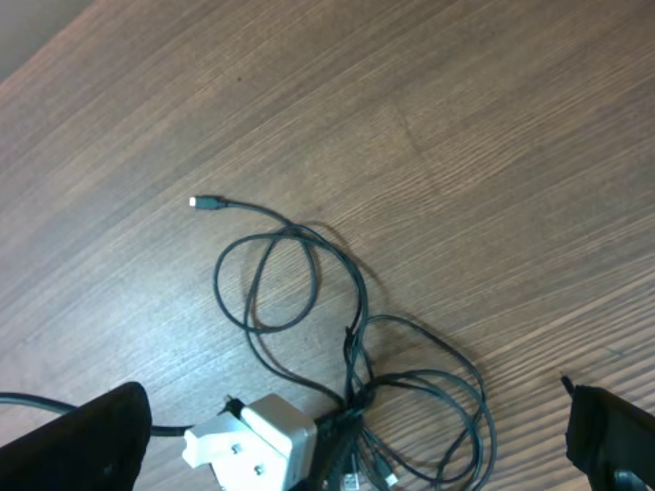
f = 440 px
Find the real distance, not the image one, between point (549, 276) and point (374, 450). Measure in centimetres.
Just about 20 cm.

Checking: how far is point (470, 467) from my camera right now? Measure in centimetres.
Roughly 33 cm.

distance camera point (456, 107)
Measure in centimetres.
About 35 cm from the camera.

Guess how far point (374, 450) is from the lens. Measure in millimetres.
I'd say 358 mm.

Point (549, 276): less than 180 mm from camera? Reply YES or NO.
NO

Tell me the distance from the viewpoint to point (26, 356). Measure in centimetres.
About 49 cm from the camera.

